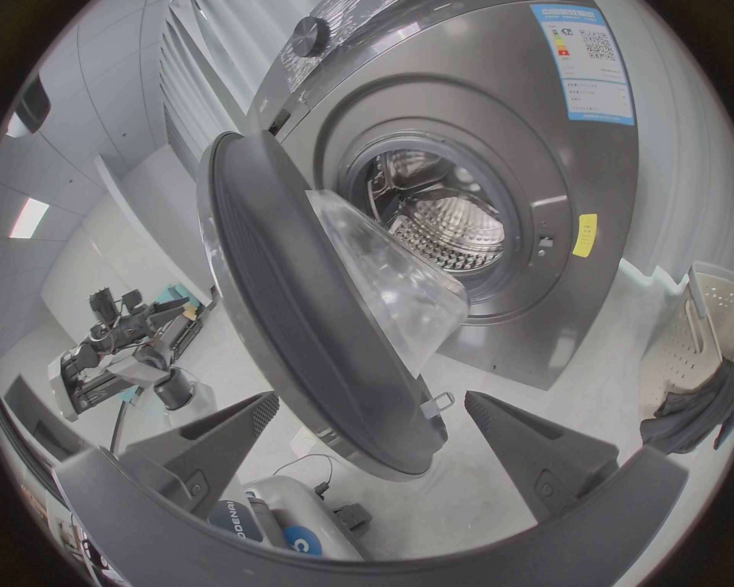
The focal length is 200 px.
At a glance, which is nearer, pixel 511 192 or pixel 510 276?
pixel 511 192

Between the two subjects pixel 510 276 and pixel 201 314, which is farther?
pixel 201 314

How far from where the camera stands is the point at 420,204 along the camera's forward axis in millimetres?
590

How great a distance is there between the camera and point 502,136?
13.7 centimetres

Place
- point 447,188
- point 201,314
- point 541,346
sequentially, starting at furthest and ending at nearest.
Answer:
point 201,314, point 447,188, point 541,346

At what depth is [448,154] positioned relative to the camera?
0.611ft

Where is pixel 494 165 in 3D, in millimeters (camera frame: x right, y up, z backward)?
(133, 135, -166)

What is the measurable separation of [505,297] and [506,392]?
1.187 ft

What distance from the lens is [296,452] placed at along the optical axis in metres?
0.57

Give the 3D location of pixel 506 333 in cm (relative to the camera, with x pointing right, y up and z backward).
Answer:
(26.2, -7.5, -32.5)

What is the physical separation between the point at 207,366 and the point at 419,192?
1.76 meters

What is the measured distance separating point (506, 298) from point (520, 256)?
8.5 cm

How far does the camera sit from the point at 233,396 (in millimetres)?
906

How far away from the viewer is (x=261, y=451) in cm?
61.7

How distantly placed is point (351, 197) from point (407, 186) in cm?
32.4

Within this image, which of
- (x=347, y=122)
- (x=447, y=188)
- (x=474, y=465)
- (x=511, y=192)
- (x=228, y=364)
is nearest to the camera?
(x=511, y=192)

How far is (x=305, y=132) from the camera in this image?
0.869 ft

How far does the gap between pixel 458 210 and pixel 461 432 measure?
0.61 meters

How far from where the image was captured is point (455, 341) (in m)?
0.47

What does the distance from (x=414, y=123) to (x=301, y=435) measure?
0.89m

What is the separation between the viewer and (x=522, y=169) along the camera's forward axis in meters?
0.15

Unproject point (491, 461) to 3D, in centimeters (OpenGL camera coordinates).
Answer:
(30.5, -41.3, -34.9)

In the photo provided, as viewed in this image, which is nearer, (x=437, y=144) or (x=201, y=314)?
(x=437, y=144)
